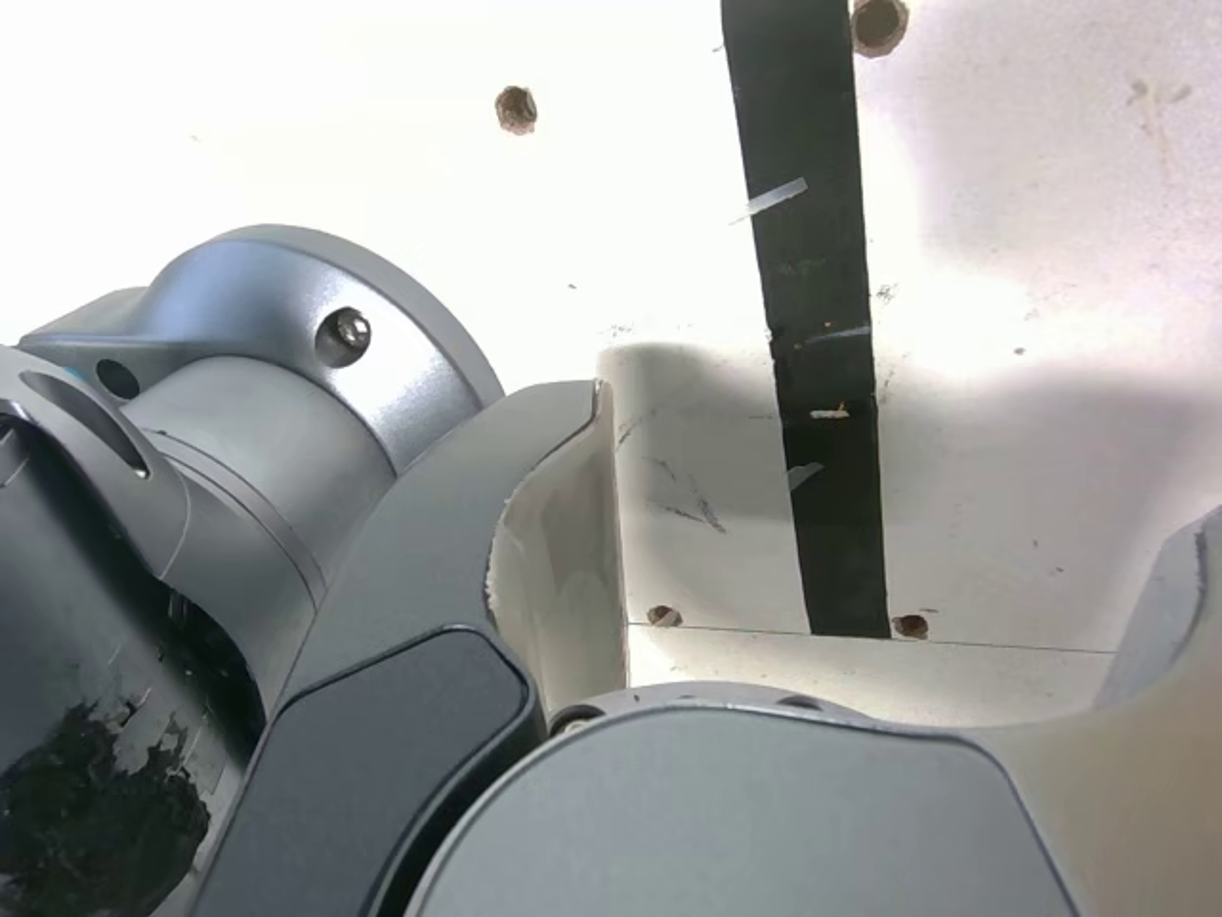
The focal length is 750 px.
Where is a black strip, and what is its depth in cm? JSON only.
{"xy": [787, 46], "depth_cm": 12.3}
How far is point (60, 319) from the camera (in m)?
0.191
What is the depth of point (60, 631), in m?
0.104
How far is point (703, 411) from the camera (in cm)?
16.9
